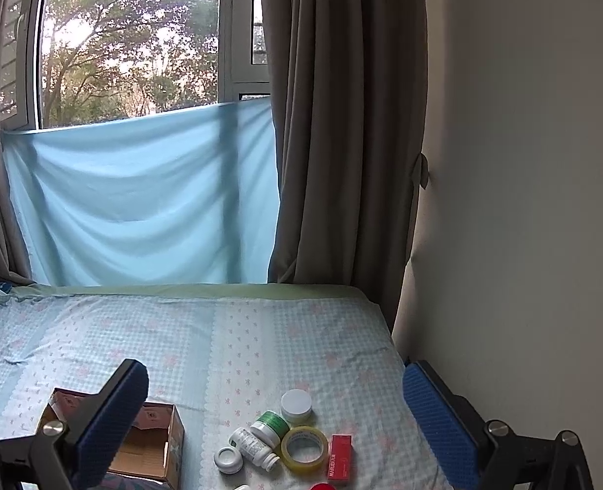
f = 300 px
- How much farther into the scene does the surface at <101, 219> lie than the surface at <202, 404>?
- 472 mm
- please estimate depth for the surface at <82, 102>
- 888 mm
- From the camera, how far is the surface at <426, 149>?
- 897 mm
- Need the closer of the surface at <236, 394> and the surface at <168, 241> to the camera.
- The surface at <236, 394>
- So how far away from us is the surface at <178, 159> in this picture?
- 1031 mm
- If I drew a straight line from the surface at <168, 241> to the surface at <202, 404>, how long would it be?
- 753 mm
